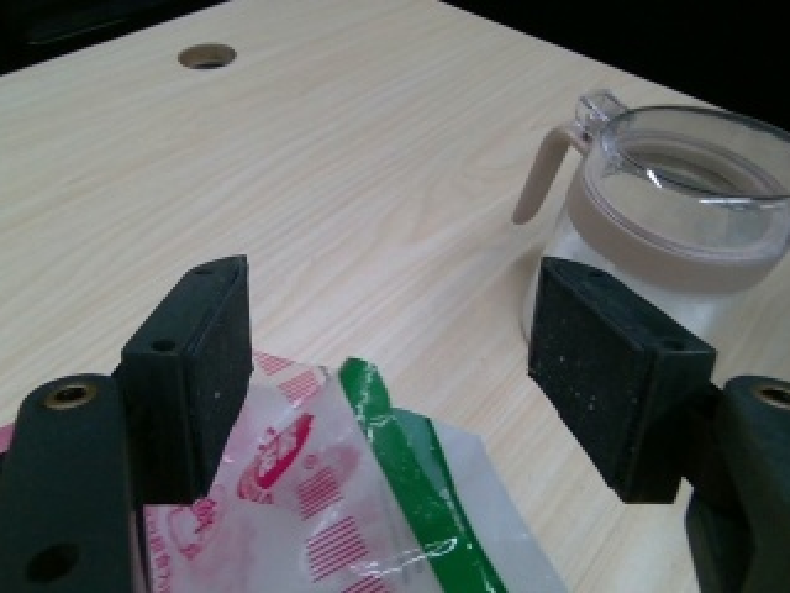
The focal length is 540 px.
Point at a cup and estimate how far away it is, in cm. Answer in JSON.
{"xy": [675, 218], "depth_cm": 18.5}
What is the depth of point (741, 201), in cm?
17.8
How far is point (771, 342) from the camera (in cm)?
27.6
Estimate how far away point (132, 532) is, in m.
0.052
